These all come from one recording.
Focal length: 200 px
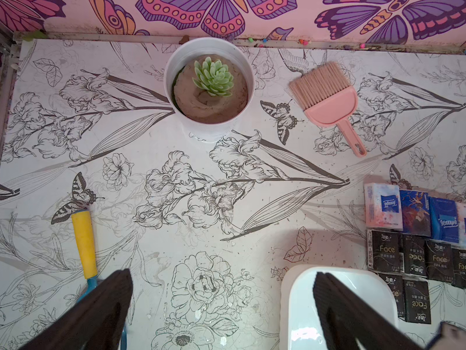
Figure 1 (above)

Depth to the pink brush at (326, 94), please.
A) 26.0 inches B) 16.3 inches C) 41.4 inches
B
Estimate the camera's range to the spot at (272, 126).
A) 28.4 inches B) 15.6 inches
B
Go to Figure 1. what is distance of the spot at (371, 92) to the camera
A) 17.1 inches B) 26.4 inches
A
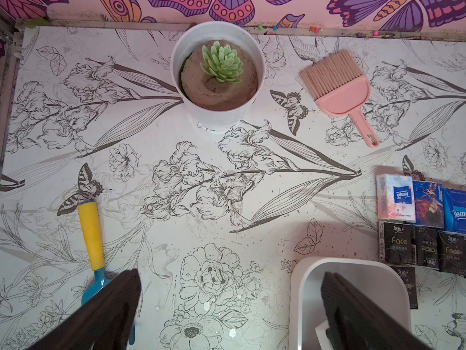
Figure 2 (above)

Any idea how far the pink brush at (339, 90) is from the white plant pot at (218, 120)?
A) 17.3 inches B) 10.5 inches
B
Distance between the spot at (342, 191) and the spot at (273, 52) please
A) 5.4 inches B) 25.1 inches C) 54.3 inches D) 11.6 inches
D
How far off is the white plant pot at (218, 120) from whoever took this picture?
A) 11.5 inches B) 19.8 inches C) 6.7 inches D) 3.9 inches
A
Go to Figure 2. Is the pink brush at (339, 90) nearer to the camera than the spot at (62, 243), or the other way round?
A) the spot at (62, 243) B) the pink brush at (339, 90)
A
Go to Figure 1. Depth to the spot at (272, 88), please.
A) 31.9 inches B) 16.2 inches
B
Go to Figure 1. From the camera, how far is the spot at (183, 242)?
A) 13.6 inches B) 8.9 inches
A
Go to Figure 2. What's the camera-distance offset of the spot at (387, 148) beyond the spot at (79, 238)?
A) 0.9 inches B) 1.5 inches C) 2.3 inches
C
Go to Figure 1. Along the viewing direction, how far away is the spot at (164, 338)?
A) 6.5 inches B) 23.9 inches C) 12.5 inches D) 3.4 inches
C
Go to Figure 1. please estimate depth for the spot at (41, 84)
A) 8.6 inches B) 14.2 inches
B
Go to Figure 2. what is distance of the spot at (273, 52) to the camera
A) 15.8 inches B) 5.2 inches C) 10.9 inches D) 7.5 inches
A
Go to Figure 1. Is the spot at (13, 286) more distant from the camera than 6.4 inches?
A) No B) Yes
B
